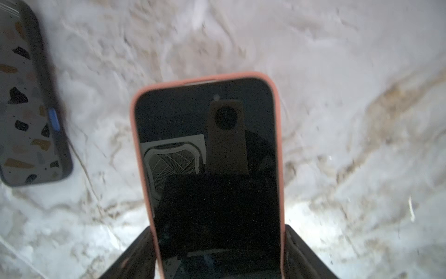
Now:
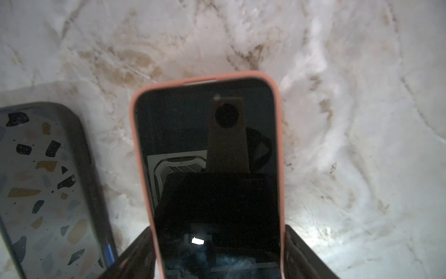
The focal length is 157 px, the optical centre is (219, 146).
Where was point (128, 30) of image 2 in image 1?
out of view
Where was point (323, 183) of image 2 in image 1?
[200, 40]
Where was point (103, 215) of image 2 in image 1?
[51, 90]
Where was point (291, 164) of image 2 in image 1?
[176, 28]
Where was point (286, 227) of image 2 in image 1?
on the gripper
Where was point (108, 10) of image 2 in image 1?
out of view
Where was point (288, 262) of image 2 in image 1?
on the gripper
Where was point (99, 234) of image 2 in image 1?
[45, 100]
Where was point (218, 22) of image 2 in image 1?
out of view
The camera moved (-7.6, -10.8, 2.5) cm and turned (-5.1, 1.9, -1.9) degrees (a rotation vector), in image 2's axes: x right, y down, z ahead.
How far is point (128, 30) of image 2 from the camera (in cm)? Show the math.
Match in image 1: out of view, so can't triangulate
Depth by eye ≈ 8.6 cm
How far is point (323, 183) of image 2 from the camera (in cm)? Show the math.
Match in image 1: (200, 40)
Lens distortion: small, but non-square pixels can throw off triangulation
Depth by eye ≈ 8.9 cm
